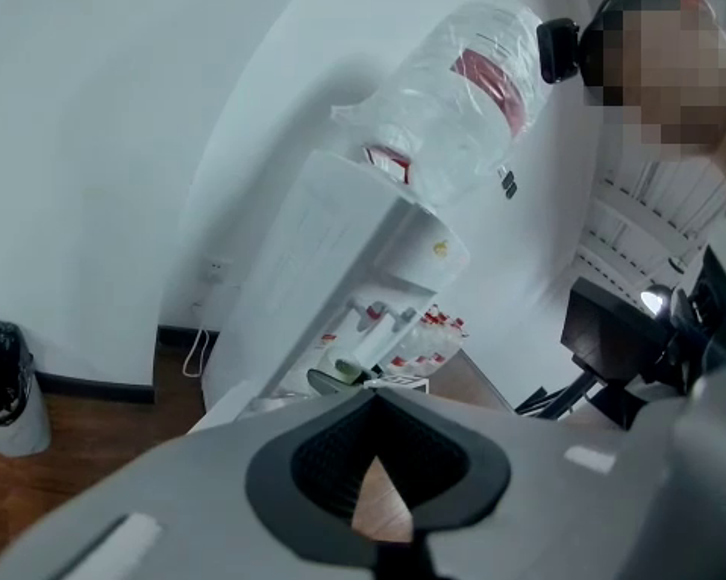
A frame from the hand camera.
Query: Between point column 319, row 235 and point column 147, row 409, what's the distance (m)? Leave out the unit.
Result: 0.768
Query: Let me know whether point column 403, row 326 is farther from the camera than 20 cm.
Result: yes
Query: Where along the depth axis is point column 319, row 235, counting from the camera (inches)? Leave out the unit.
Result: 13.6
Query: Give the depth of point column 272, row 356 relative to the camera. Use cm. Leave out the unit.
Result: 38.7
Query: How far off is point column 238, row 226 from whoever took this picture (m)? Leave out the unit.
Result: 0.565
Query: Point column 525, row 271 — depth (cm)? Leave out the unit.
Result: 221.2
